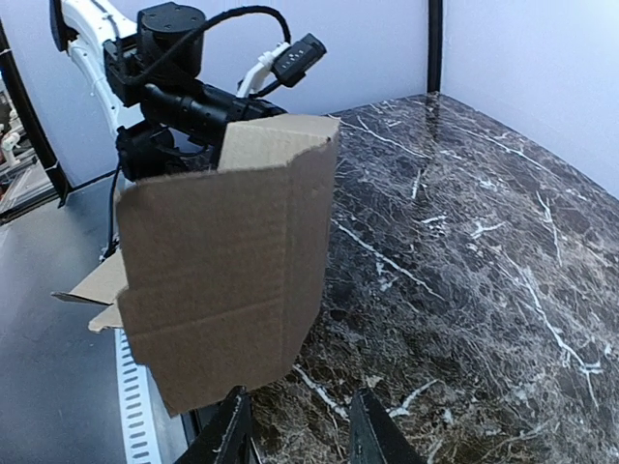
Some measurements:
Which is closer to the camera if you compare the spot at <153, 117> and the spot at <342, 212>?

The spot at <153, 117>

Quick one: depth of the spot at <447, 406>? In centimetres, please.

25.4 centimeters

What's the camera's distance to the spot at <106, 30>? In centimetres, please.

30.3 centimeters

